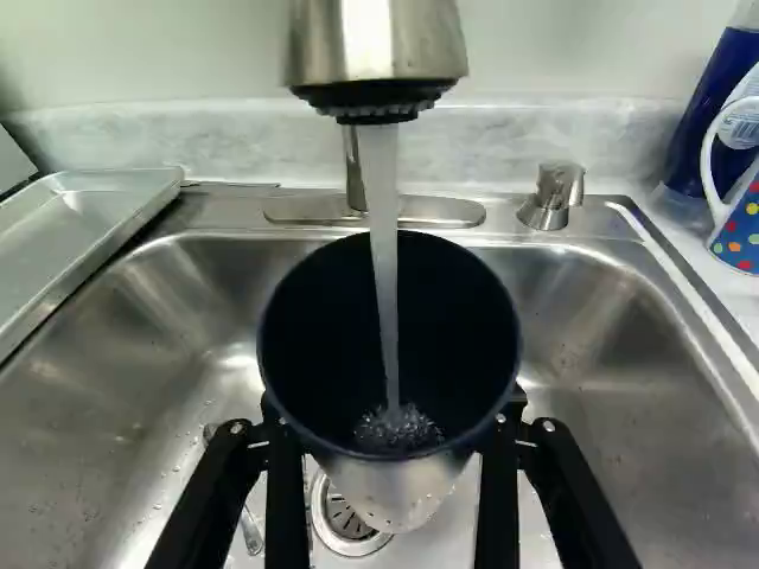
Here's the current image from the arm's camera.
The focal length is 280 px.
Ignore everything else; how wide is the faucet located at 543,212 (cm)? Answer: 4.2 centimeters wide.
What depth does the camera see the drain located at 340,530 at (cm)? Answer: About 30.2 centimeters from the camera.
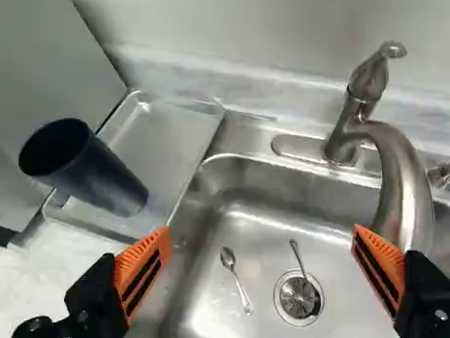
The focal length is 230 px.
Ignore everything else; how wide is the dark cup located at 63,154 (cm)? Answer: 8.2 centimeters wide.
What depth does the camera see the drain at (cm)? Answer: About 52.8 centimeters from the camera.
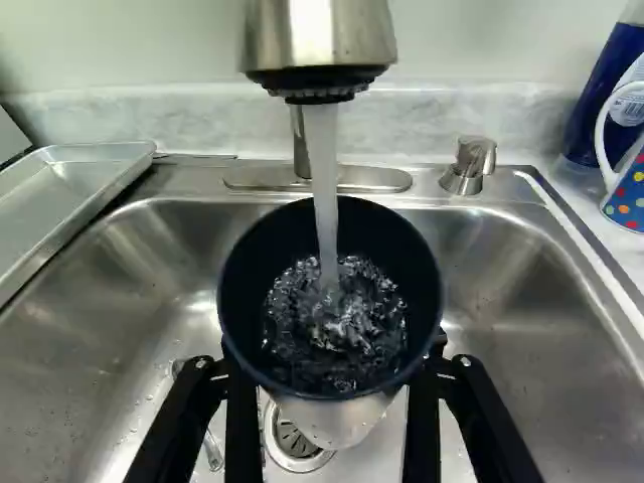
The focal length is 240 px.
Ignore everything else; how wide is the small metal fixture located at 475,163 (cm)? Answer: 4.2 centimeters wide.
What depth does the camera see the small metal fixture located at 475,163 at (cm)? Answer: About 28.0 centimeters from the camera.
